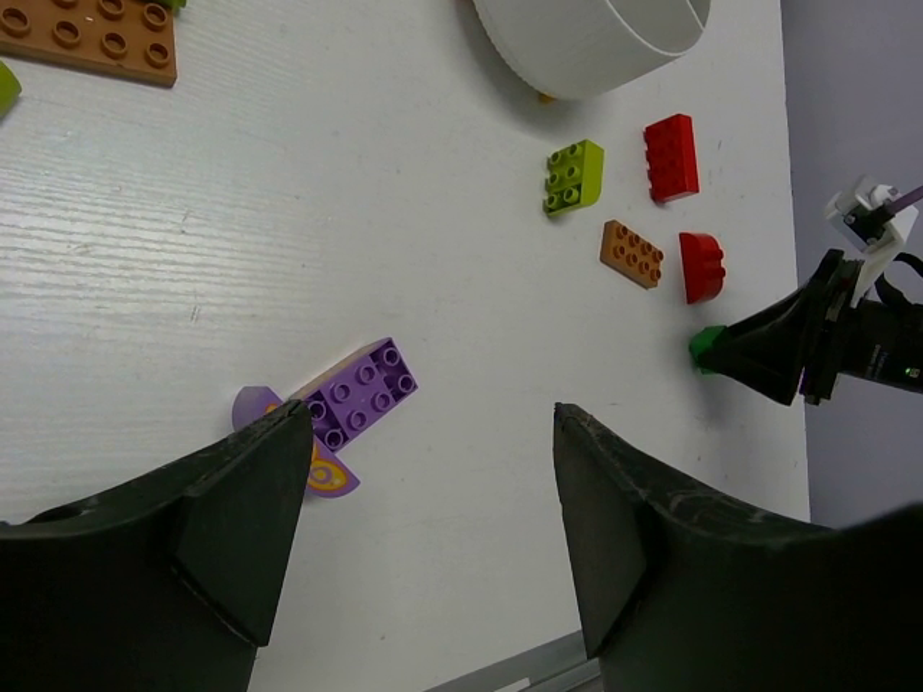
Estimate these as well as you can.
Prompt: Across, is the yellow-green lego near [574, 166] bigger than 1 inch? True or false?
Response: true

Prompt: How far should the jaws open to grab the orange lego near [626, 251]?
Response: To grasp the orange lego near [626, 251], the gripper must open about 1.3 inches.

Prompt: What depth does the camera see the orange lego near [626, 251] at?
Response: In camera coordinates, the orange lego near [626, 251] has a depth of 17.1 inches.

